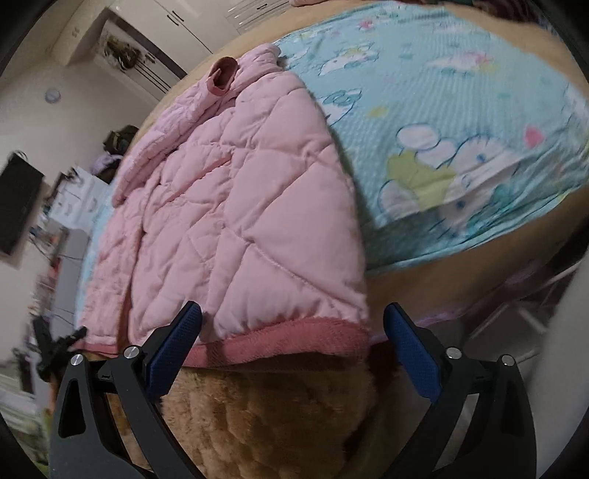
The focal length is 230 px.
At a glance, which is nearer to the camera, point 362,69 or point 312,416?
point 312,416

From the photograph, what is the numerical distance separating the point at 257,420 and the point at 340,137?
22.5cm

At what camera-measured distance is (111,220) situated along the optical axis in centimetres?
43.2

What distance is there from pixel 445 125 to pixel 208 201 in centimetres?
21.2

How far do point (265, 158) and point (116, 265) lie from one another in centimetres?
30.7

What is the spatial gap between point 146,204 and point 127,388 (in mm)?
331

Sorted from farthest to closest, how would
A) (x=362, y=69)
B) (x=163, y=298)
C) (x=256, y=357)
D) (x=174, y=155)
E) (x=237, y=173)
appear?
1. (x=174, y=155)
2. (x=362, y=69)
3. (x=237, y=173)
4. (x=163, y=298)
5. (x=256, y=357)

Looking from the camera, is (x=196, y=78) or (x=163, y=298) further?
(x=196, y=78)

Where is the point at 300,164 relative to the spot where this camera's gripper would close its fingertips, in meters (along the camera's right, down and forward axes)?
(0.004, -0.085, 0.006)

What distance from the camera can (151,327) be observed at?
0.510 ft

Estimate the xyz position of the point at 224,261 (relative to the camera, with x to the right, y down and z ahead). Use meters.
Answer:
(-0.040, 0.011, 0.129)

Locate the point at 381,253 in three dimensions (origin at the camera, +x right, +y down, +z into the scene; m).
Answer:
(0.061, 0.007, 0.146)

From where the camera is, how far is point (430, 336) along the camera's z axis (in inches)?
2.95

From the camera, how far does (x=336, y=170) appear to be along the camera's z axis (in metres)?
0.13

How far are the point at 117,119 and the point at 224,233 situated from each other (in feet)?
10.75

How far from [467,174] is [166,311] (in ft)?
0.80

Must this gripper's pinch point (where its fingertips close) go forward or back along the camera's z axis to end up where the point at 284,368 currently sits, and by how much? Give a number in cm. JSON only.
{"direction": "back", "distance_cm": 2.4}

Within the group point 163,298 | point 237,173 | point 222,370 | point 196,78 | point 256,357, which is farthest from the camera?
point 196,78

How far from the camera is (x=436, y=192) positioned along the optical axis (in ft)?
0.43

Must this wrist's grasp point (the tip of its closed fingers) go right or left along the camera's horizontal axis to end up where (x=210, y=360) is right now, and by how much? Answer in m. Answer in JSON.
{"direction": "left", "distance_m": 0.050}

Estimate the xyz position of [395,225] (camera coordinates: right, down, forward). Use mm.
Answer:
(69, -12, 141)

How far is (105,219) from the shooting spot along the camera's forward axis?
24.59 inches

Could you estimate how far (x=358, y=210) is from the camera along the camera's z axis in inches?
5.98

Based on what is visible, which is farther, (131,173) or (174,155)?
(131,173)

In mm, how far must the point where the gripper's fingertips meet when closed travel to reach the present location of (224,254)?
51

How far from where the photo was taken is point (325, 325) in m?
0.08

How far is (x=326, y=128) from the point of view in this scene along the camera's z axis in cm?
15.5
